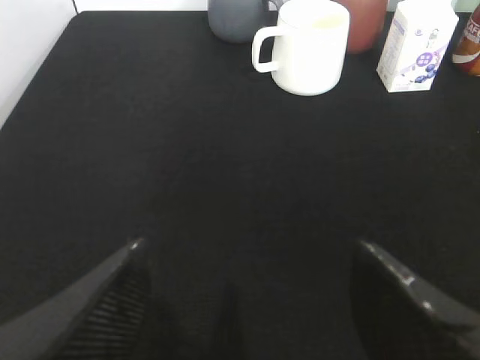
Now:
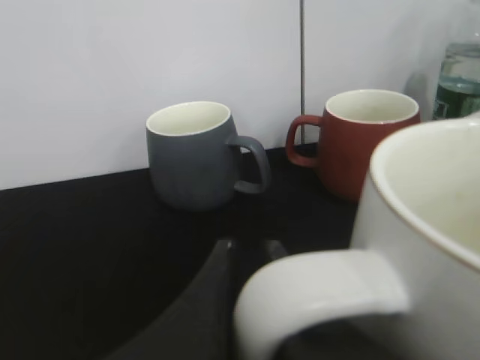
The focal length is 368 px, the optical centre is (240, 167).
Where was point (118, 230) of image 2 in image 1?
[186, 46]
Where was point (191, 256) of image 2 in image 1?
[230, 64]
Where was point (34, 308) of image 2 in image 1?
[144, 76]
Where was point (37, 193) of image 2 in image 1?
[128, 17]
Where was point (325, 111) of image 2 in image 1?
out of view
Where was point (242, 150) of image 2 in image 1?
[270, 4]
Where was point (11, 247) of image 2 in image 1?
[122, 46]
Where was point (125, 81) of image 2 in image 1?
out of view
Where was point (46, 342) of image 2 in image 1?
[154, 90]
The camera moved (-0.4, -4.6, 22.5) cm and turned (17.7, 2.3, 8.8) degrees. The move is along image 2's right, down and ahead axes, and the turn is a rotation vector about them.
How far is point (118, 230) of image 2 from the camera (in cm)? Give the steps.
Match in image 1: (186, 46)
Lens distortion: small
Corrected for the turn = (186, 46) rotated by (-17.7, -2.3, -8.8) degrees = (165, 173)
Parallax in y = 173 − 230 = -57 px
Pixels from centre = 173 − 167 = 6 px
Depth = (focal length × move down − pixels from centre × move ahead) ÷ parallax = (368 × (-4.6) − 6 × 22.5) ÷ (-57) = (-1692.8 − 135) ÷ (-57) = -1827.8 ÷ (-57) = 32.1 cm
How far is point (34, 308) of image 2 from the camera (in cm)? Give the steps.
Match in image 1: (144, 76)
Lens distortion: small
Corrected for the turn = (144, 76) rotated by (-17.7, -2.3, -8.8) degrees = (126, 207)
Parallax in y = 207 − 308 = -101 px
Pixels from centre = 207 − 167 = 40 px
Depth = (focal length × move down − pixels from centre × move ahead) ÷ parallax = (368 × (-4.6) − 40 × 22.5) ÷ (-101) = (-1692.8 − 900) ÷ (-101) = -2592.8 ÷ (-101) = 25.7 cm
